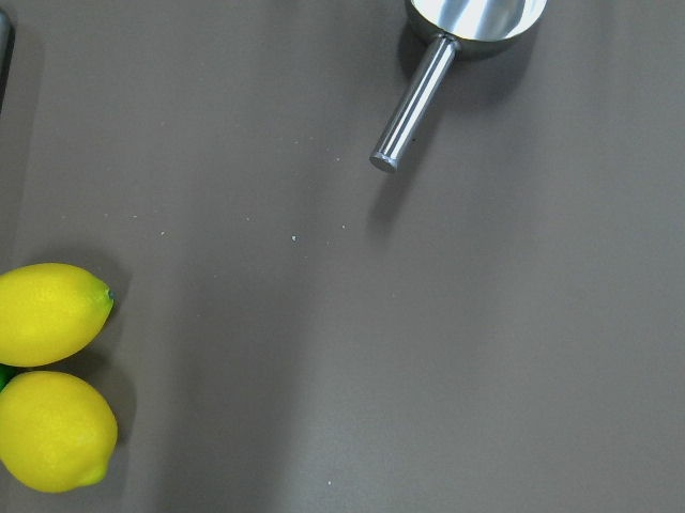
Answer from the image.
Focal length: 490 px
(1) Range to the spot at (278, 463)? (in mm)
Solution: 357 millimetres
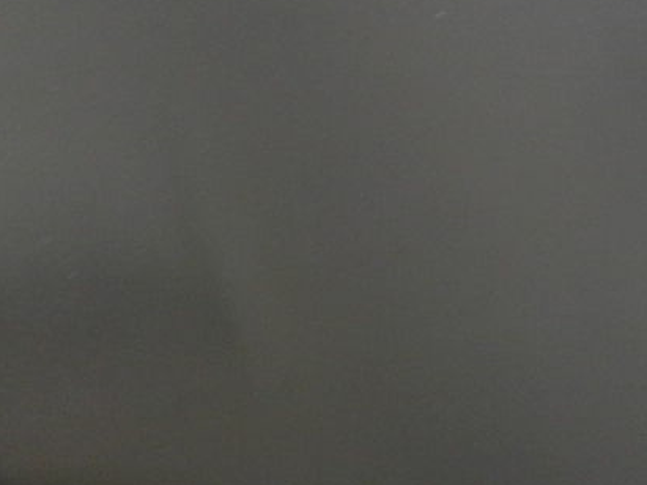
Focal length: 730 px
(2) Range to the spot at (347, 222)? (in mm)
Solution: 319 millimetres
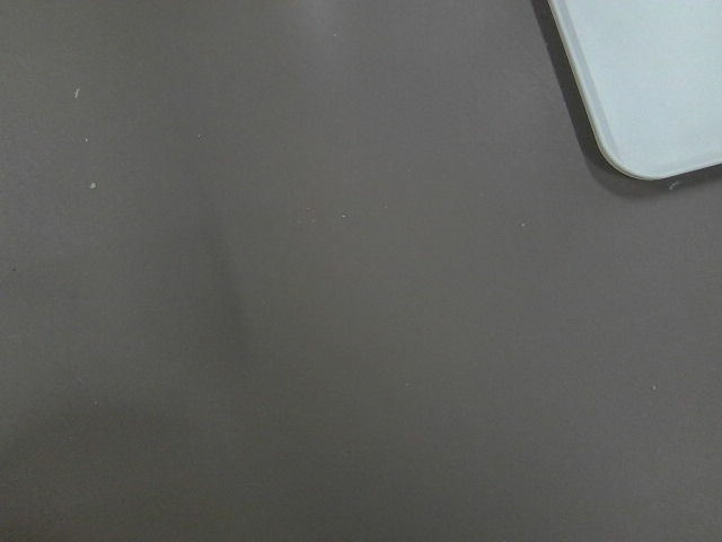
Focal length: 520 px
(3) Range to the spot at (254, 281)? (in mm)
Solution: 350 millimetres
